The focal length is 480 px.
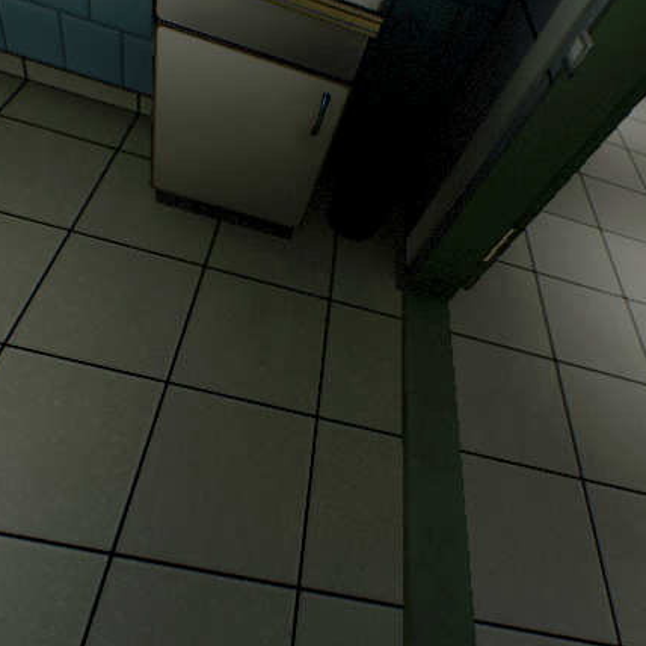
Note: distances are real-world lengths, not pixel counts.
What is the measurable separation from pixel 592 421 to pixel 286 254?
4.54 feet

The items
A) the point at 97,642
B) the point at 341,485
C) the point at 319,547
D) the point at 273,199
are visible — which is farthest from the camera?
the point at 273,199

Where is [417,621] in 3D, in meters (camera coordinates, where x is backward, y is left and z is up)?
(-1.35, -0.25, -0.81)

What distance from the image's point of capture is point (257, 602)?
1.28 m

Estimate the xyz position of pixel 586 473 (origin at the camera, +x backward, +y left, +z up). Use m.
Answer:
(-1.83, -0.95, -0.54)

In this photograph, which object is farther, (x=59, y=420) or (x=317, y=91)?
(x=317, y=91)

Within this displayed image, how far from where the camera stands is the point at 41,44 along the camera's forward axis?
6.42 ft

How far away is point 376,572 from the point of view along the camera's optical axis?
1414 mm

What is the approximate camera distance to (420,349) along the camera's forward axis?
6.16 ft

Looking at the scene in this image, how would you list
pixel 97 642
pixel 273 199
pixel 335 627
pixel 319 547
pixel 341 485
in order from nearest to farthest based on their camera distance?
pixel 97 642
pixel 335 627
pixel 319 547
pixel 341 485
pixel 273 199

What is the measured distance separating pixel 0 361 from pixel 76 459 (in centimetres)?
39

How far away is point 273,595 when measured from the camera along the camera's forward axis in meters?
1.30

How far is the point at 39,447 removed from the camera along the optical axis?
4.29 ft

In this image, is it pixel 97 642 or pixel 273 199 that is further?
pixel 273 199

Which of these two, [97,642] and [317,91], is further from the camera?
[317,91]

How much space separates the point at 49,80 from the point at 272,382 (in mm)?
1717

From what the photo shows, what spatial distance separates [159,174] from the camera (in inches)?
68.9

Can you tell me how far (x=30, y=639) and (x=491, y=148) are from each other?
1807 mm

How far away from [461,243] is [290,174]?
673 millimetres

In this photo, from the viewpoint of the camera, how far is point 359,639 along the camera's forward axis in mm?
1311

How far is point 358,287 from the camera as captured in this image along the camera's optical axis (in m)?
1.99

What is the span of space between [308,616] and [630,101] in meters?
1.68

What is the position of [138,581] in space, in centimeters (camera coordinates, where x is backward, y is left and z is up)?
(-122, 47, -65)
